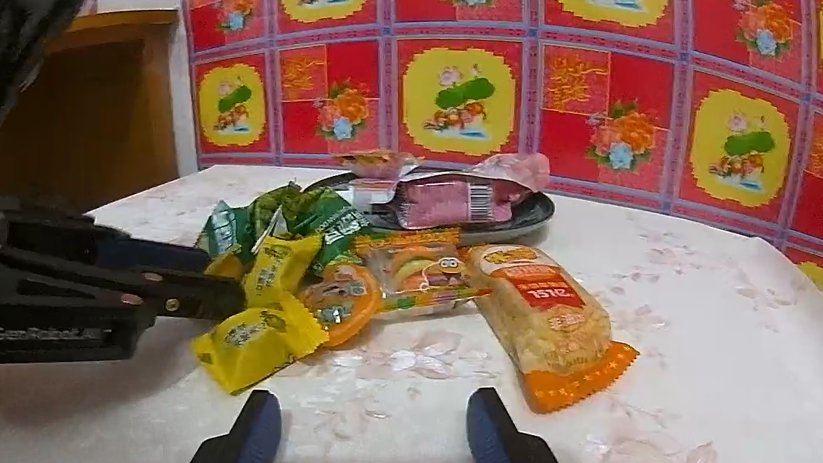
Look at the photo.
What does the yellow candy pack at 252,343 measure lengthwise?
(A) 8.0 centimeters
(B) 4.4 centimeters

(B) 4.4 centimeters

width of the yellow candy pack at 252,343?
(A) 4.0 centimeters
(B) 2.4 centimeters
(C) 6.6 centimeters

(B) 2.4 centimeters

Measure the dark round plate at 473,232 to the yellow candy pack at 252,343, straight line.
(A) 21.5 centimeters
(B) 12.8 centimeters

(B) 12.8 centimeters

